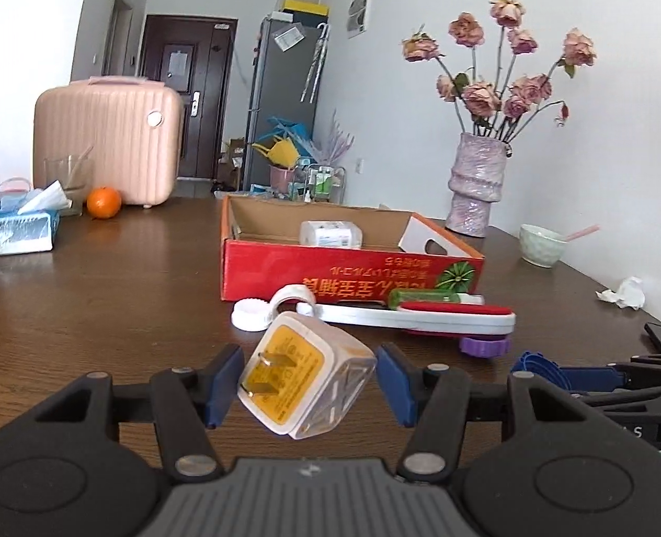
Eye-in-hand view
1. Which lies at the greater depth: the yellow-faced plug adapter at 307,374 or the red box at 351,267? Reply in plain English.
The red box is deeper.
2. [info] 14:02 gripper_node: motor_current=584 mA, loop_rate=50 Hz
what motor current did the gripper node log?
584 mA
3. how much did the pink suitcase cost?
i can't tell its price from a photo.
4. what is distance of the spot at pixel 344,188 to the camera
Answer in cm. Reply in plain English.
I'd estimate 242.2 centimetres.
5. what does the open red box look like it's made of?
it looks like it's made of cardboard.
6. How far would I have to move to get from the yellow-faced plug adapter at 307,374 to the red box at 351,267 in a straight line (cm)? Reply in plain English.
Around 30.9 centimetres.
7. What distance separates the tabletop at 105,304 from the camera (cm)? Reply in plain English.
35.9 centimetres or so.
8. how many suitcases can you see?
just one
